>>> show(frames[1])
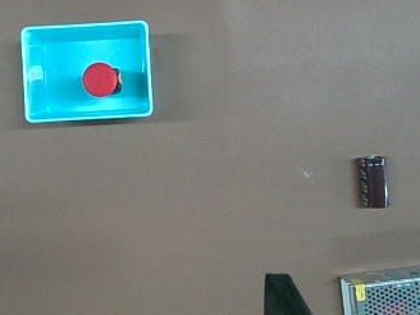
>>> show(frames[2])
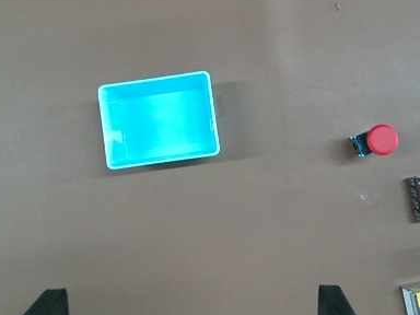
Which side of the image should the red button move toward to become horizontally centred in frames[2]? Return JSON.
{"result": "left"}
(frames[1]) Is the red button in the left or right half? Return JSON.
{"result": "left"}
